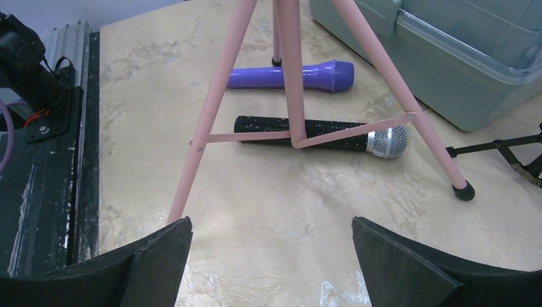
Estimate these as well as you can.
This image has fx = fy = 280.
- Which has less clearance from the photo's top edge, the black silver-headed microphone at 383,143 or the purple microphone at 328,76?
- the purple microphone
- If the gripper and the purple microphone at 328,76 were listed in the camera's left-to-right order, would the purple microphone at 328,76 come first?
- no
- If the gripper shifted slightly right, as seen from its camera, would its distance to the purple microphone at 328,76 become smaller or larger?
- smaller
